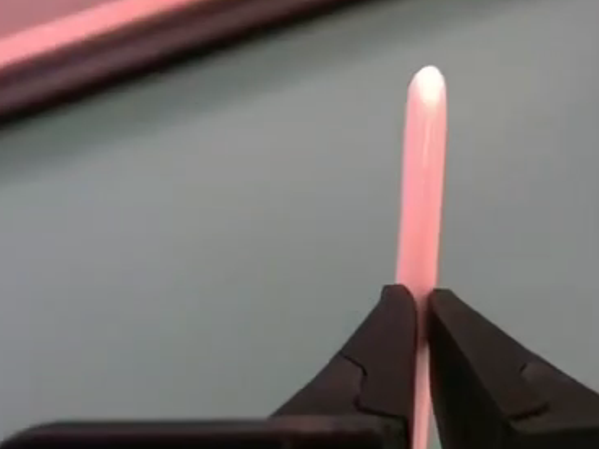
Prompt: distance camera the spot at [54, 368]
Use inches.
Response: approx. 7.3 inches

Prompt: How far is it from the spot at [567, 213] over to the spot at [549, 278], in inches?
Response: approx. 0.9 inches

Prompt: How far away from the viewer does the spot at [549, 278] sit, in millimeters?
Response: approx. 165 millimeters

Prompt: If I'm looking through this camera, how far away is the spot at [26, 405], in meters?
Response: approx. 0.185 meters

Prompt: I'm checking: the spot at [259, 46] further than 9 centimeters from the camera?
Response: yes

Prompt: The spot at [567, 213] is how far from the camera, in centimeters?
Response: approx. 16.9 centimeters

